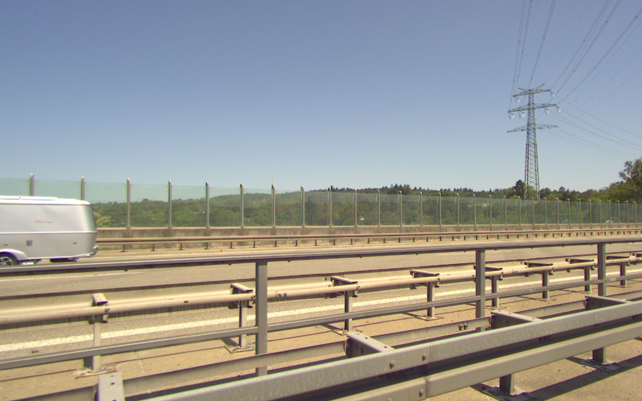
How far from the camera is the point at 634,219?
4756 centimetres

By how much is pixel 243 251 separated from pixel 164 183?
6352 mm

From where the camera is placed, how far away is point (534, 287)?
7.80m

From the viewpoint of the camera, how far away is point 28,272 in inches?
463

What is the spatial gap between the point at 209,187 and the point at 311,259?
1061 cm

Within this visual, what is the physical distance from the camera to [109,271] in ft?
39.6

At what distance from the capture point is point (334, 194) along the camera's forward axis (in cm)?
2741

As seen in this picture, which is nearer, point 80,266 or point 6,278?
point 6,278

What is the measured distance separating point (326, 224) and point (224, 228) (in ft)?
22.1

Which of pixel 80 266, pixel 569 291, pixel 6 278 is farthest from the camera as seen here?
pixel 80 266

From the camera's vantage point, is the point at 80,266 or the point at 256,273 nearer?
the point at 256,273

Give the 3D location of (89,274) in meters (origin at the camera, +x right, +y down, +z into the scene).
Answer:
(-6.22, 1.92, 11.21)

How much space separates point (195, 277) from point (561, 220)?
4022 centimetres

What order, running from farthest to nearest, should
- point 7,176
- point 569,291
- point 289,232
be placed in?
point 289,232 → point 7,176 → point 569,291

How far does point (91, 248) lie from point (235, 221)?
11.3m

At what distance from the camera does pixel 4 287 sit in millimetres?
9298

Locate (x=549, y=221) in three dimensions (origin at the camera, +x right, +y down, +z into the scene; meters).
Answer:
(22.39, 1.93, 38.96)

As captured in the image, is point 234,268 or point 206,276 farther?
point 234,268

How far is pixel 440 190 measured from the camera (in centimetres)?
3200

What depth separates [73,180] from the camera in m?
20.3

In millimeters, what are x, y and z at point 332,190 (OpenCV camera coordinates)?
(797, -644, 27207)

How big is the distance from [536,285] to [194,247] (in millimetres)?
17068

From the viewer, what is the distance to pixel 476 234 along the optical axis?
107 feet
